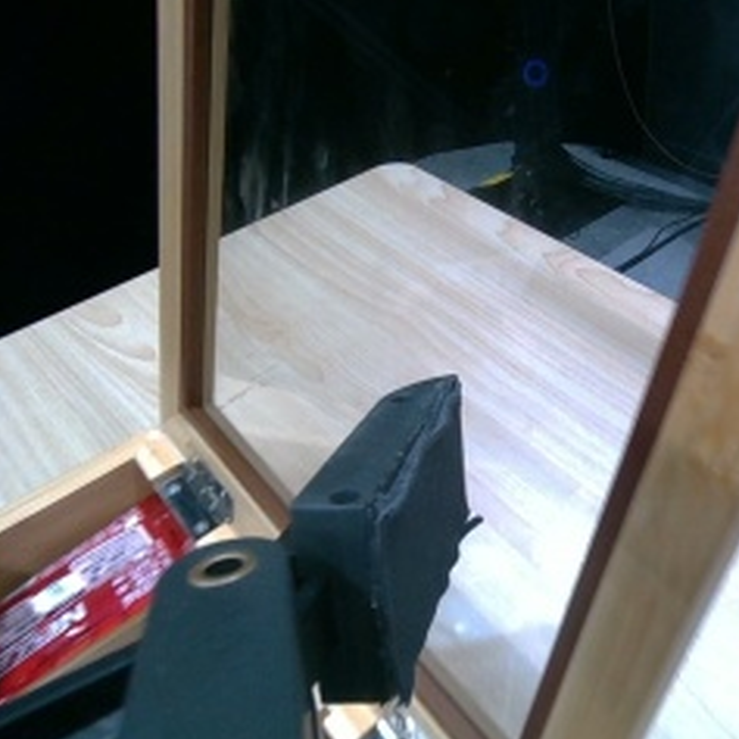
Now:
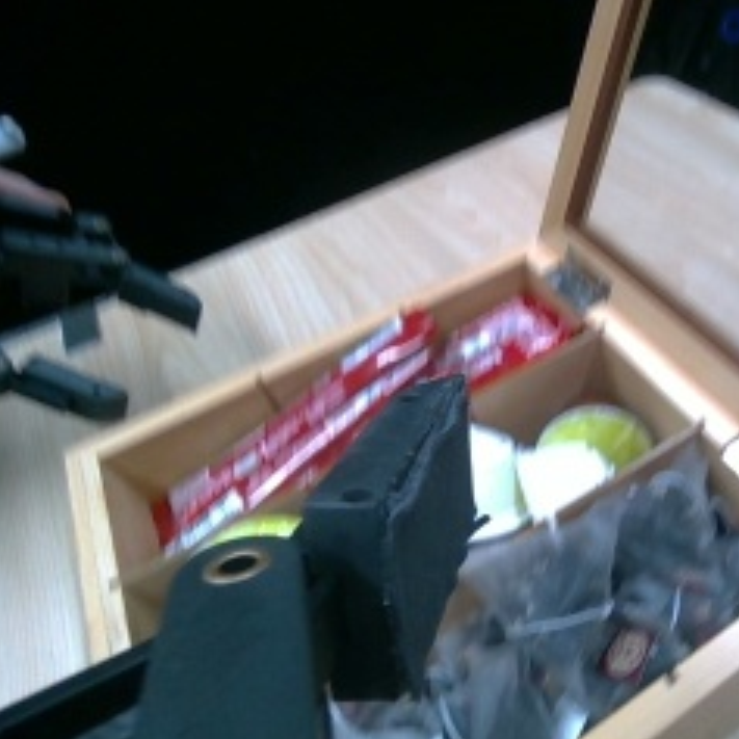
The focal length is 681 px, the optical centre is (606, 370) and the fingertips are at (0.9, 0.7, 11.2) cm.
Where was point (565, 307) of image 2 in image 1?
[186, 528]
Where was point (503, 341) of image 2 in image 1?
[97, 583]
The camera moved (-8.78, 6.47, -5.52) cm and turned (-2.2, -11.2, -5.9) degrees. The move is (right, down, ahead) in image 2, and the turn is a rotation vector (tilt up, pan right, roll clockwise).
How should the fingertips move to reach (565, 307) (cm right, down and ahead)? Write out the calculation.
Match in image 1: (186, 528)
Lens distortion: small
With the camera's turn undone = (186, 528) rotated by (2.2, 11.2, 5.9) degrees = (343, 454)
Shift in x = 343 − 565 = -222 px
Pixels from centre = 343 − 606 = -263 px
Depth = (focal length × move right − pixels from centre × move ahead) ÷ shift = (681 × (-8.78) − (-263) × (-5.52)) ÷ (-222) = (-5979.18 − 1451.76) ÷ (-222) = -7430.94 ÷ (-222) = 33.5 cm
Right of the camera = (x − centre x) × depth ÷ focal length = (565 − 606) × 33.5 ÷ 681 = -2.0 cm
Down from the camera = (y − centre y) × depth ÷ focal length = (307 − 370) × 33.5 ÷ 681 = -3.1 cm
From the fingertips = (right, down, depth) − fingertips = (-2.0, -3.1, 33.5) − (0.9, 0.7, 11.2) = (-2.9, -3.8, 22.3) cm
Would the fingertips close on that exact spot? no
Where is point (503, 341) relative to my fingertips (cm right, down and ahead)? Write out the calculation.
Match in image 1: (97, 583)
Lens distortion: small
With the camera's turn undone = (97, 583) rotated by (2.2, 11.2, 5.9) degrees = (269, 492)
Shift in x = 269 − 503 = -234 px
Pixels from centre = 269 − 606 = -337 px
Depth = (focal length × move right − pixels from centre × move ahead) ÷ shift = (681 × (-8.78) − (-337) × (-5.52)) ÷ (-234) = (-5979.18 − 1860.24) ÷ (-234) = -7839.42 ÷ (-234) = 33.5 cm
Right of the camera = (x − centre x) × depth ÷ focal length = (503 − 606) × 33.5 ÷ 681 = -5.1 cm
Down from the camera = (y − centre y) × depth ÷ focal length = (341 − 370) × 33.5 ÷ 681 = -1.4 cm
From the fingertips = (right, down, depth) − fingertips = (-5.1, -1.4, 33.5) − (0.9, 0.7, 11.2) = (-6.0, -2.1, 22.3) cm
Would the fingertips close on that exact spot? no
